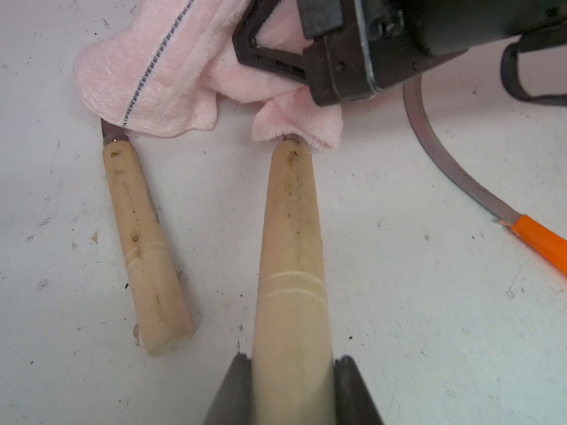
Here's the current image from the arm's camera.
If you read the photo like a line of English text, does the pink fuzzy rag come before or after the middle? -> before
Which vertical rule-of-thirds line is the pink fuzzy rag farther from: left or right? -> right
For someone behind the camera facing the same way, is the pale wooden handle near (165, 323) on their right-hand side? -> no
